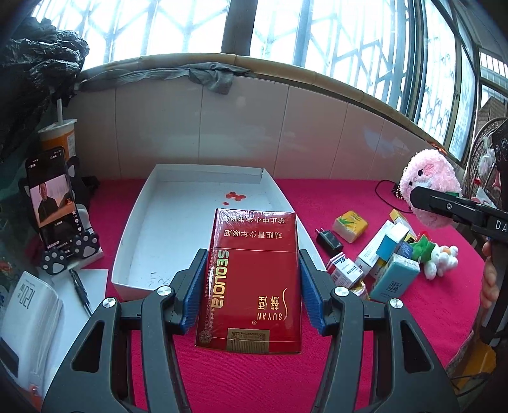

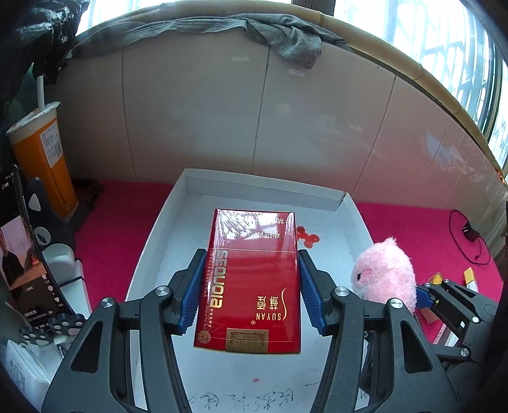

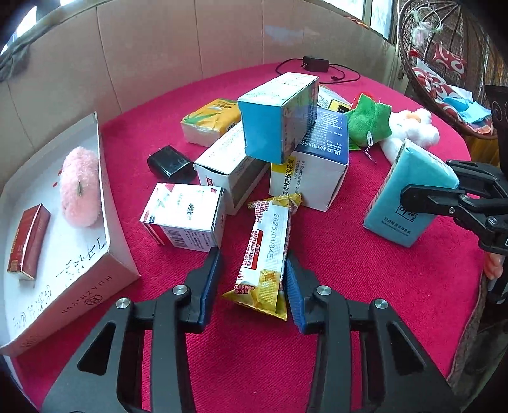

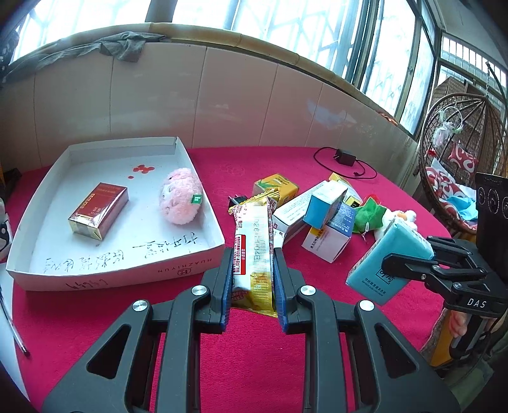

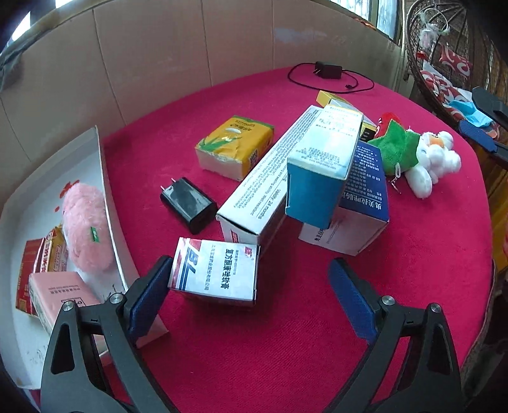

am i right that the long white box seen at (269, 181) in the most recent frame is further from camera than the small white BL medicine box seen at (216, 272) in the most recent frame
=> yes
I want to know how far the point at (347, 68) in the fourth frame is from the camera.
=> 711 millimeters
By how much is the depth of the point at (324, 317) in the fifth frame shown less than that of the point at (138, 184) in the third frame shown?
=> 60 millimeters
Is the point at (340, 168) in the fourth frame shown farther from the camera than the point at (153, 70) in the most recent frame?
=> yes
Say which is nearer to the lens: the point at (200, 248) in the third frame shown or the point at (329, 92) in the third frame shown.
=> the point at (200, 248) in the third frame shown
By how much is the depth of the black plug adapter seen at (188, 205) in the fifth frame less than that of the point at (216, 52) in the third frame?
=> 197 millimeters
